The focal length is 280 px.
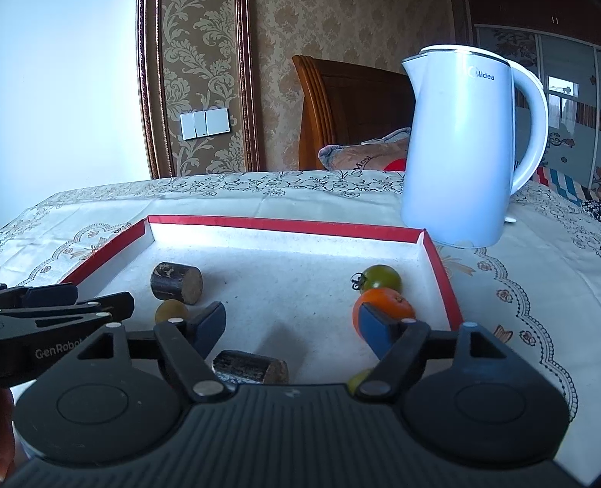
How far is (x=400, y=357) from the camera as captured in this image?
7.1 cm

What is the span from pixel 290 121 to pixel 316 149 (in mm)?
177

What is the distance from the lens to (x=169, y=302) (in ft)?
0.613

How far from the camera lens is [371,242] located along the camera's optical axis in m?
0.270

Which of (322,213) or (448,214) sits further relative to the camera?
(322,213)

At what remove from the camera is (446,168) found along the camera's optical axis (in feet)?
0.923

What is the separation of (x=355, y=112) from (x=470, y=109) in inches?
42.12

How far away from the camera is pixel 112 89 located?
2.154 feet

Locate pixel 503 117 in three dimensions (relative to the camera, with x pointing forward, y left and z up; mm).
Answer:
(235, -228, 139)

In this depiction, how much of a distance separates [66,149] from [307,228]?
91.0cm

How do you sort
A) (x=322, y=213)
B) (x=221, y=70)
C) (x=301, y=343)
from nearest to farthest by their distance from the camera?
(x=301, y=343) < (x=322, y=213) < (x=221, y=70)

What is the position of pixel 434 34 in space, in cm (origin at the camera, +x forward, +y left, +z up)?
(161.7, -108.3, 164.2)

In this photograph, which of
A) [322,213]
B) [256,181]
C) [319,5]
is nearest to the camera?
[322,213]

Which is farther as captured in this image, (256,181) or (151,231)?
(256,181)

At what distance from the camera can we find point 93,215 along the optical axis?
1.376ft

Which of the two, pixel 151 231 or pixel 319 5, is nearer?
pixel 151 231

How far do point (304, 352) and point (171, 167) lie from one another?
0.858m

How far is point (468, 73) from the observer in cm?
22.2

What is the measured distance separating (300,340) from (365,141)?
125.1cm

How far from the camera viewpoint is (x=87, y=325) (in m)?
0.110

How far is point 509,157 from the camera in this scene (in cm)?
25.9

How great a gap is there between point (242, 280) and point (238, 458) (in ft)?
0.721

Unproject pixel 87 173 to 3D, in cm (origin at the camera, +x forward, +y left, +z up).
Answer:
(73.3, 70.8, 23.1)
